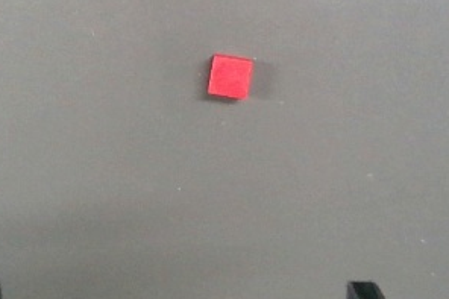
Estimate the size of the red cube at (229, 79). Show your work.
Actual span ≈ 3.9 cm
Endpoints: (227, 98), (233, 56)
Apparent span = √((233 - 227)² + (98 - 56)²) = 42 px
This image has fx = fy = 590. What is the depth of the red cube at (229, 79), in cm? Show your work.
Distance = focal length × actual span / apparent span = 590 × 3.9 / 42 = 54.8 cm
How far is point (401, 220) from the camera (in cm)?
57.6
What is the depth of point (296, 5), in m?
0.56
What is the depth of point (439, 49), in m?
0.56
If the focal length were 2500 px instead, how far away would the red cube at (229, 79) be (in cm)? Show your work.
Distance = focal length × actual span / apparent span = 2500 × 3.9 / 42 = 232.1 cm
